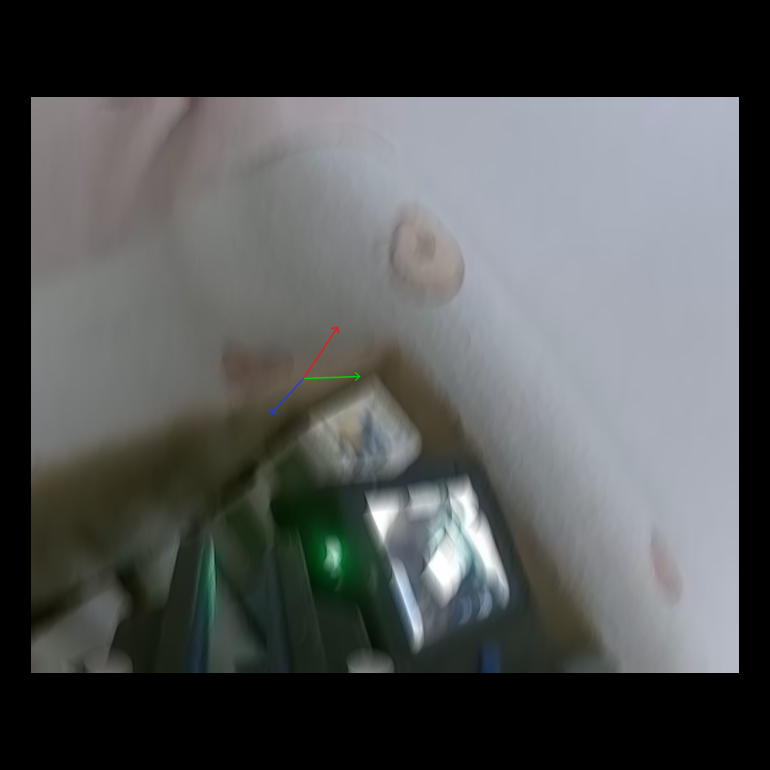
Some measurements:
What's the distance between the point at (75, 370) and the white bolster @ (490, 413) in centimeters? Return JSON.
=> {"value_cm": 31.3}
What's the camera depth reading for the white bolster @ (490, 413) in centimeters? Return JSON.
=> {"value_cm": 38.4}
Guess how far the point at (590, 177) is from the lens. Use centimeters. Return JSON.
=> {"value_cm": 41.9}
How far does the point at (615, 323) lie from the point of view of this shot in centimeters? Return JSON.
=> {"value_cm": 42.7}
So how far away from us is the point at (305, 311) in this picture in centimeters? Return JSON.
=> {"value_cm": 36.6}
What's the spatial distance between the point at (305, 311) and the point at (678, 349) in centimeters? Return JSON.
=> {"value_cm": 27.3}
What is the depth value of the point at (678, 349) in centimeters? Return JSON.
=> {"value_cm": 41.8}
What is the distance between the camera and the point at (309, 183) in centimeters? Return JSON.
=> {"value_cm": 39.1}
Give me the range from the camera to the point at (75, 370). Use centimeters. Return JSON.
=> {"value_cm": 43.5}
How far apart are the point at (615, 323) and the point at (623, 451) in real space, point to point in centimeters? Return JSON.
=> {"value_cm": 9.2}
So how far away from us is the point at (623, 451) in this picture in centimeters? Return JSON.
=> {"value_cm": 42.9}
